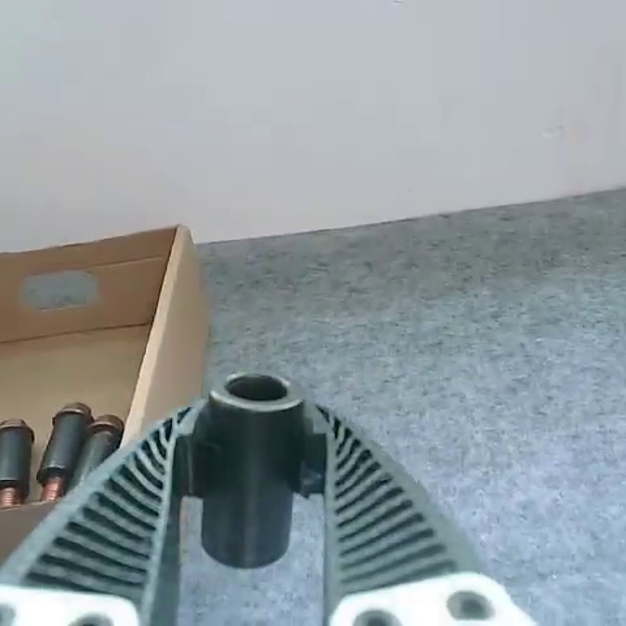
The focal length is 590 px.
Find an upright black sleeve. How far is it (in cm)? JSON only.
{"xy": [252, 510], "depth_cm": 12.2}
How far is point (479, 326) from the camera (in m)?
0.351
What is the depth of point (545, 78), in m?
0.406
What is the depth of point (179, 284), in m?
0.312
